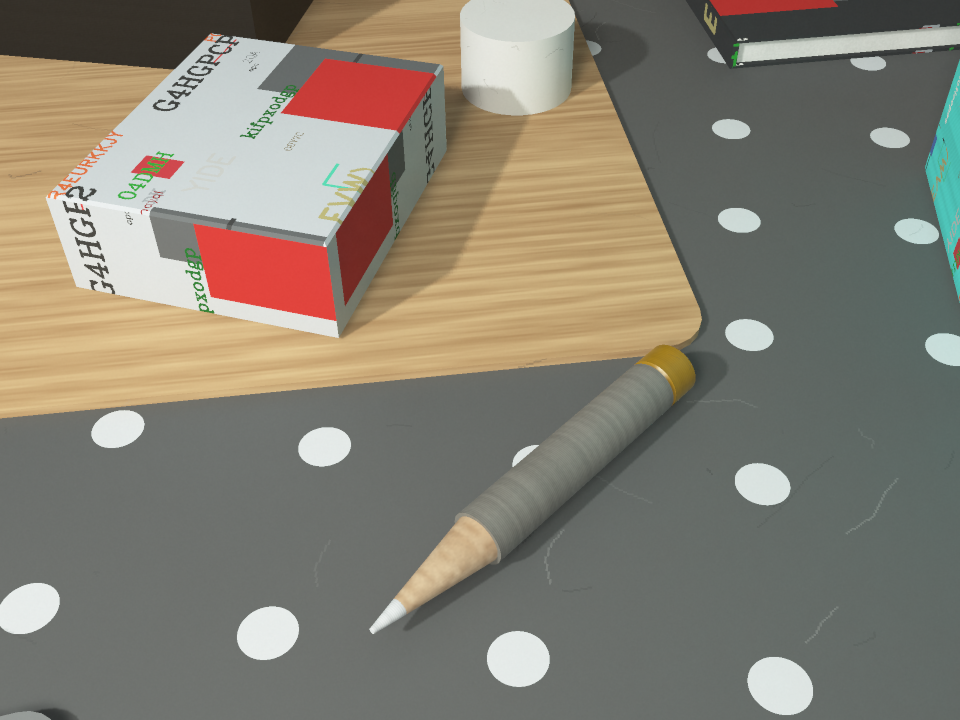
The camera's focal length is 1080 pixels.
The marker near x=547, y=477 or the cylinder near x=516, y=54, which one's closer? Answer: the marker
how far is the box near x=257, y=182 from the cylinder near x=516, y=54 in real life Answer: approx. 10.1 centimeters
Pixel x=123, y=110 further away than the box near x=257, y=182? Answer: yes
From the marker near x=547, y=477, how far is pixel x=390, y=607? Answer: approx. 4.0 centimeters
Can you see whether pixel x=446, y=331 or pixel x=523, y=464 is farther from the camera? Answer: pixel x=446, y=331
